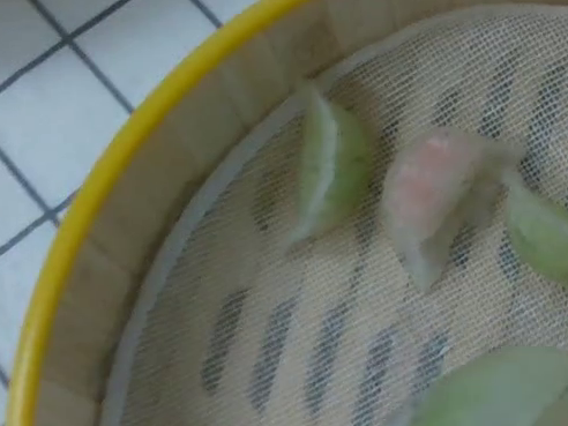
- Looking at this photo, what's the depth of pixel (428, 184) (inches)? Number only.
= 10.3
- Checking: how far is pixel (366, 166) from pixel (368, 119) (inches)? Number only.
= 0.5
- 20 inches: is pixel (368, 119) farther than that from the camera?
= No
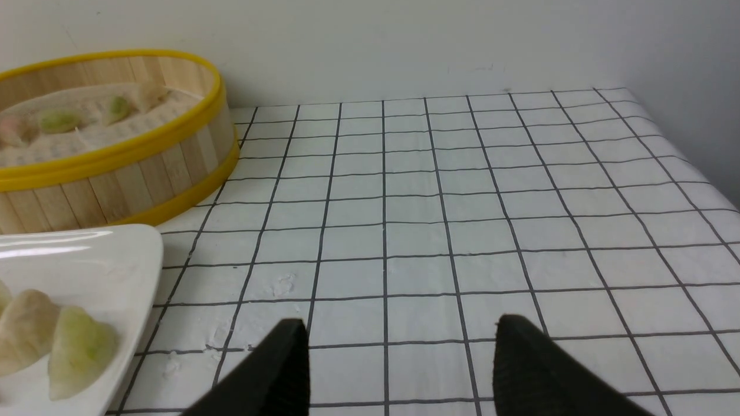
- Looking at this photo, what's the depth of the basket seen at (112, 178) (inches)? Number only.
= 14.6
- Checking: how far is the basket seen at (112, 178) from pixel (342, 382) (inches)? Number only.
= 8.6
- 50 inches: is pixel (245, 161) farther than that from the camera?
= No
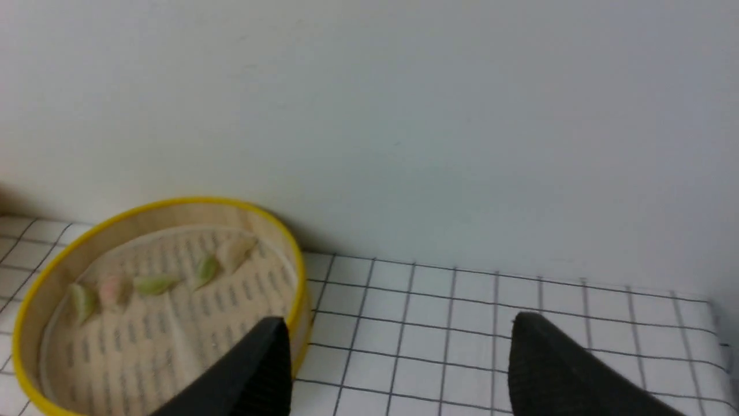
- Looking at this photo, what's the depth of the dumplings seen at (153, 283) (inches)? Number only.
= 21.1
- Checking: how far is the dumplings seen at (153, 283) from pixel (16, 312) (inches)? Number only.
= 5.6
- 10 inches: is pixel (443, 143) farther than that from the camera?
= Yes
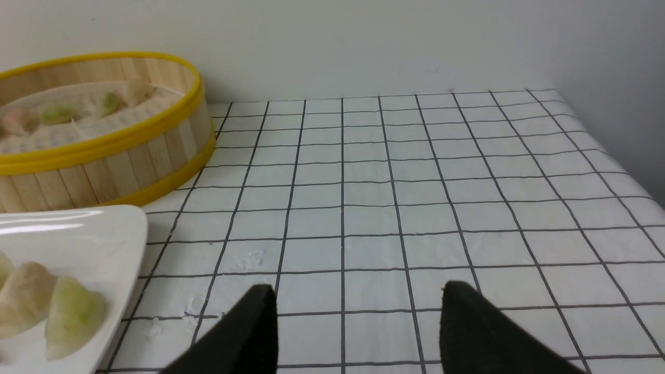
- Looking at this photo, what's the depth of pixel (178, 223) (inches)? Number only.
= 15.0
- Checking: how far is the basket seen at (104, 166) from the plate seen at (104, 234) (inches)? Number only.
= 2.2
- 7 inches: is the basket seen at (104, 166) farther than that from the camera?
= Yes
